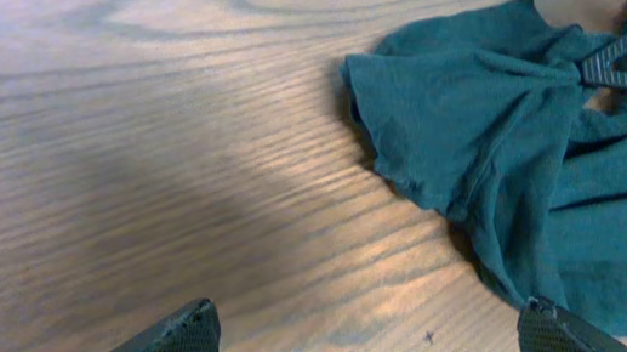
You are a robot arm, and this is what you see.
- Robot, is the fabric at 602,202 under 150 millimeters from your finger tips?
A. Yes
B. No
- B
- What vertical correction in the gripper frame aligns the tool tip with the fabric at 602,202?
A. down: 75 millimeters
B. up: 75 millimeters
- A
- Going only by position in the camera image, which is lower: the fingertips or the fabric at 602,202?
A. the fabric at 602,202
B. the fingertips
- B
